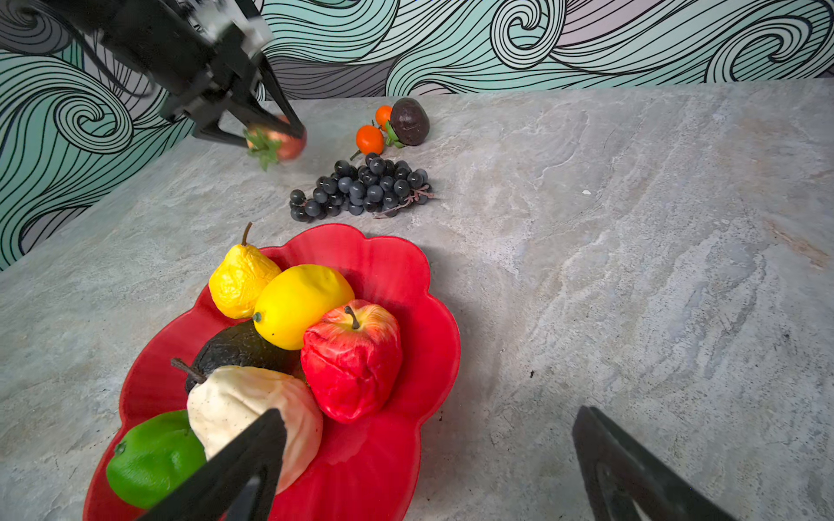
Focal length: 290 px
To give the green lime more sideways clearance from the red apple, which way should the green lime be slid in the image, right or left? Left
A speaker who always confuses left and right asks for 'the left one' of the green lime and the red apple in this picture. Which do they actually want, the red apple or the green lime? The red apple
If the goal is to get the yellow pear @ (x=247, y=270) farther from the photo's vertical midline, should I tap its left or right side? Right
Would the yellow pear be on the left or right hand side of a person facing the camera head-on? Right
